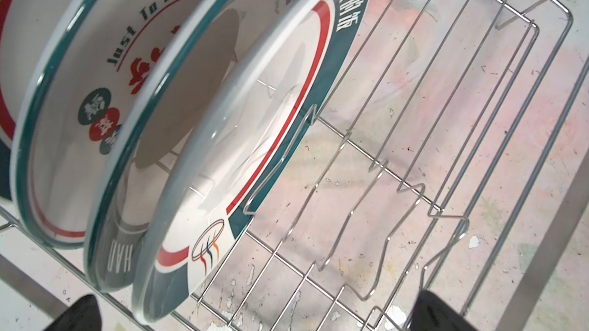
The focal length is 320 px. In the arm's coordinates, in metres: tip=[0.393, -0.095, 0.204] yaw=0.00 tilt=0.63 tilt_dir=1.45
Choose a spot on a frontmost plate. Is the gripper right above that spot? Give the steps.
Frontmost plate: at (264, 139)
Where the gripper would land: (234, 229)
Gap right in the picture ≈ 0.019 m
Gap up in the picture ≈ 0.059 m
Picture right, in the arm's axes = (cos(yaw), sin(yaw)) = (cos(0.00), sin(0.00)) = (1.000, 0.000)
Picture up, in the arm's axes = (-sin(yaw), cos(yaw)) = (0.000, 1.000)
Move = gap right × picture right + gap up × picture up = 0.019 × (1.000, 0.000) + 0.059 × (0.000, 1.000) = (0.019, 0.059) m
Target = tip + move = (0.393, -0.095) + (0.019, 0.059) = (0.412, -0.036) m
Length of the move = √(0.019² + 0.059²) = 0.062 m
Lined up (within 0.02 m)? 0.062 ≥ 0.02, so no
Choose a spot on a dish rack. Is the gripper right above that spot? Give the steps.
Dish rack: at (466, 30)
Where the gripper would land: (234, 229)
Gap right in the picture ≈ 0.237 m
Gap up in the picture ≈ 0.171 m
Picture right, in the arm's axes = (cos(yaw), sin(yaw)) = (cos(0.00), sin(0.00)) = (1.000, 0.000)
Picture up, in the arm's axes = (-sin(yaw), cos(yaw)) = (0.000, 1.000)
Move = gap right × picture right + gap up × picture up = 0.237 × (1.000, 0.000) + 0.171 × (0.000, 1.000) = (0.237, 0.171) m
Target = tip + move = (0.393, -0.095) + (0.237, 0.171) = (0.630, 0.076) m
Length of the move = √(0.237² + 0.171²) = 0.292 m
Lined up (within 0.02 m)? 0.292 ≥ 0.02, so no
